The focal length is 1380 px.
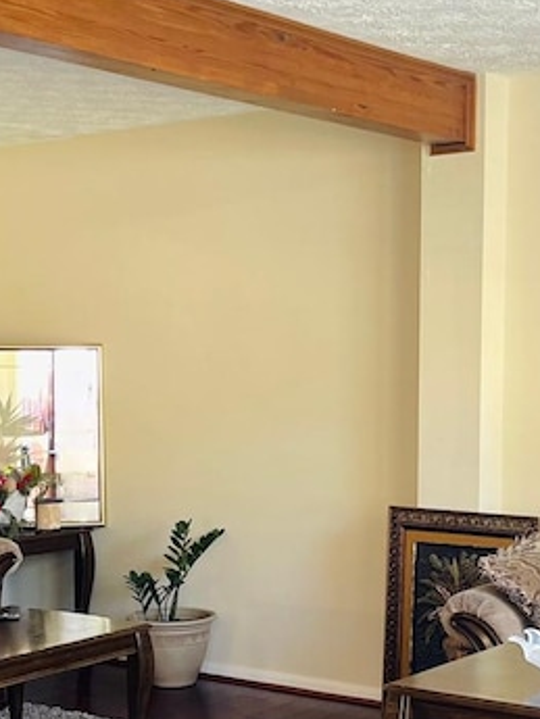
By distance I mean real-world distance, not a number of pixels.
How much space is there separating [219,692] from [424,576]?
1225 mm

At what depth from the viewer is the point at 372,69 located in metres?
4.76

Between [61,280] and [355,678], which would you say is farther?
[61,280]

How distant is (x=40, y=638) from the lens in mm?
4543

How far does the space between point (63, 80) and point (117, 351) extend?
1563 mm

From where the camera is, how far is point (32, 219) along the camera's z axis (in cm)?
684

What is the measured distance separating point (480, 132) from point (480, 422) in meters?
1.06

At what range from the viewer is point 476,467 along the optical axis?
5.18m

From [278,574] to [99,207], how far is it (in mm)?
1940

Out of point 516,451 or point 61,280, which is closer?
point 516,451

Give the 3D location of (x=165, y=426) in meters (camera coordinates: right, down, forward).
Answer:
(-0.48, 0.31, 6.36)

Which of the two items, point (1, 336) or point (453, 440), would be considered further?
point (1, 336)

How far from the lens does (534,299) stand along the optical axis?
5237mm

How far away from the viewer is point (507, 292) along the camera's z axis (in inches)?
209

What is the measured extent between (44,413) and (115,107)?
1448mm

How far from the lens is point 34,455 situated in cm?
640

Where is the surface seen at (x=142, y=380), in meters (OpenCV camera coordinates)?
(-0.59, 0.10, 6.44)

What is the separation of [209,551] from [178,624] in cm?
43

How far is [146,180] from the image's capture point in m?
6.42

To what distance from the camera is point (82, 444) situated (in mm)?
6473

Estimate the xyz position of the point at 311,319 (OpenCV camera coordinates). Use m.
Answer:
(0.18, -0.16, 5.87)
